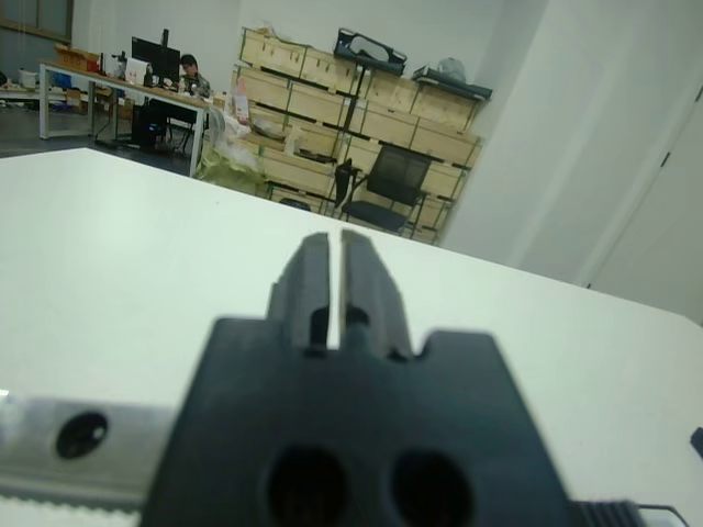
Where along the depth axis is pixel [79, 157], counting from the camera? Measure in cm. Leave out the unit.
56.1
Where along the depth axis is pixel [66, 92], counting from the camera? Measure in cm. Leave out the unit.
342.6
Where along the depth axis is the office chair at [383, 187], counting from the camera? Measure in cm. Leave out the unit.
249.9
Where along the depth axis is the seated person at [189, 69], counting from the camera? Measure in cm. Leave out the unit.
316.5
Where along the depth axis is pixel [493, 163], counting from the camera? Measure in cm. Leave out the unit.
243.9
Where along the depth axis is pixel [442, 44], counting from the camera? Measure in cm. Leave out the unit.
269.6
